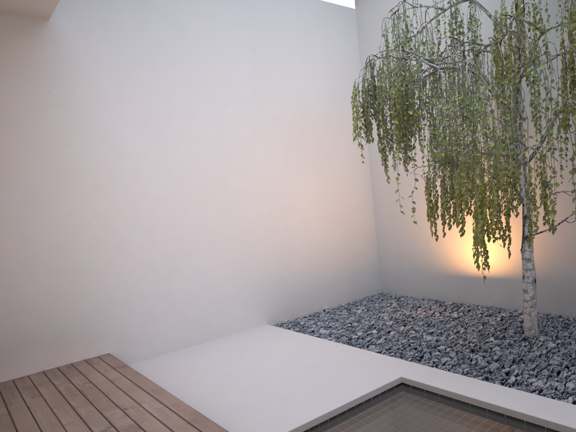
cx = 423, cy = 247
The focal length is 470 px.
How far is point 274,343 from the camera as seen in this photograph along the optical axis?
3.95 m

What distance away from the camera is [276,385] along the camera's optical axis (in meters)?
3.05

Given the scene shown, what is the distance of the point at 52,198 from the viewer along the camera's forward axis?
11.1 ft

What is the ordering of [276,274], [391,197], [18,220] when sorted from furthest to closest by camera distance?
[391,197] > [276,274] > [18,220]

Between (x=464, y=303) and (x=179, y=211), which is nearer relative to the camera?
(x=179, y=211)

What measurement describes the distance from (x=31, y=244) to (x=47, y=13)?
1.59 meters

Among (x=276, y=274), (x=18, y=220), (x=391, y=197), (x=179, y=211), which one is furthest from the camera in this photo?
(x=391, y=197)

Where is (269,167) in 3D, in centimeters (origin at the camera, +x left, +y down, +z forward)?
(148, -77, 457)

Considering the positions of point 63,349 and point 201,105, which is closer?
point 63,349

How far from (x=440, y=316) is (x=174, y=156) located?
268 cm

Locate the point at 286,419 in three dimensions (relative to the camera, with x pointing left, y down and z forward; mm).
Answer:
(710, 926, 2547)

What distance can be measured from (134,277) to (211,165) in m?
1.12

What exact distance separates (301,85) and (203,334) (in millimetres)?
2575

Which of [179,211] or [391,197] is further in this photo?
[391,197]

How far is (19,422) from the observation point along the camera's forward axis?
2514 mm

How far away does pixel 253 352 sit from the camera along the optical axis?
12.3ft

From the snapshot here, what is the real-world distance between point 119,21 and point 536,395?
4.07 meters

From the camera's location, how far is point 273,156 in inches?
181

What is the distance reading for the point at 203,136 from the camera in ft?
13.5

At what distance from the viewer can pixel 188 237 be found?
4053 mm

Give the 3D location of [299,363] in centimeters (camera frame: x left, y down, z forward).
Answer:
(86, 83, 341)

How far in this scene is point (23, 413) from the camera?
104 inches

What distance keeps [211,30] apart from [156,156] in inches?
48.1
